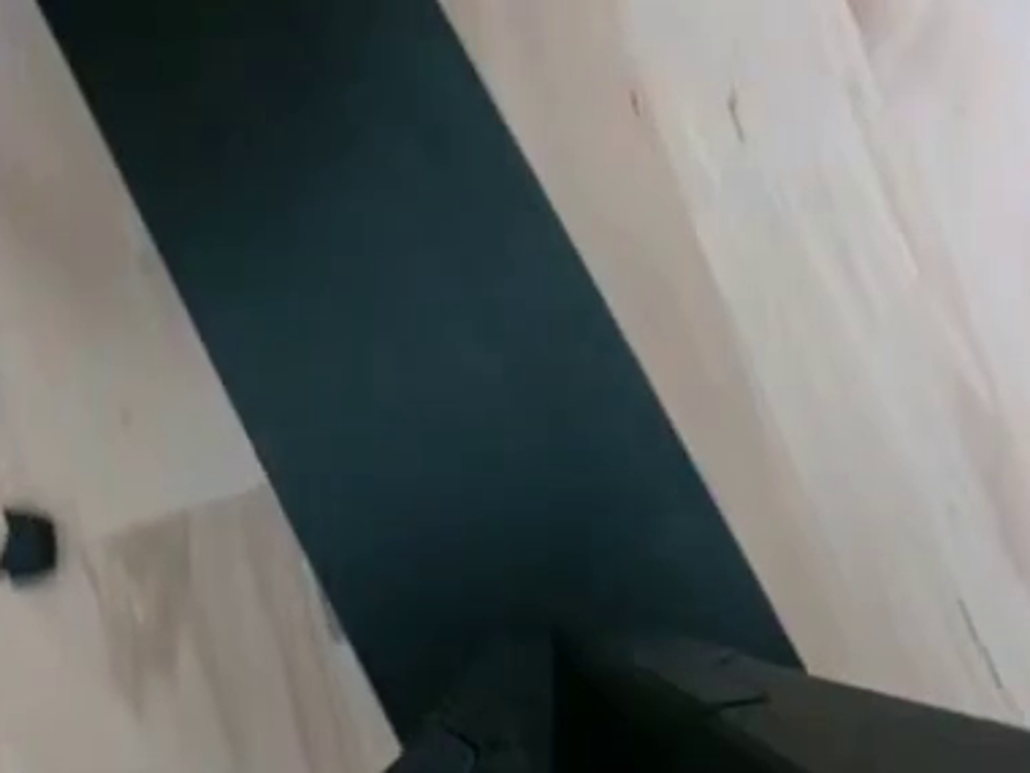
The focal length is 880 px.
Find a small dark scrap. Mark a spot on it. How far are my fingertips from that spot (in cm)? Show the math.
Where the fingertips would meet: pixel (552, 636), depth ≈ 10.9 cm
Small dark scrap: pixel (31, 532), depth ≈ 15.8 cm
Forward = object depth - fingertip depth = 15.8 - 10.9 = 4.9 cm
Right of the fingertips ≈ -8.9 cm
Down from the fingertips ≈ -1.0 cm
Total distance = √(forward² + right² + down²) = √(4.9² + (-8.9)² + (-1.0)²) = 10.2 cm
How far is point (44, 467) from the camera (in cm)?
16.3
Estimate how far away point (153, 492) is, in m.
0.162
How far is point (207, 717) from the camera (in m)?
0.158
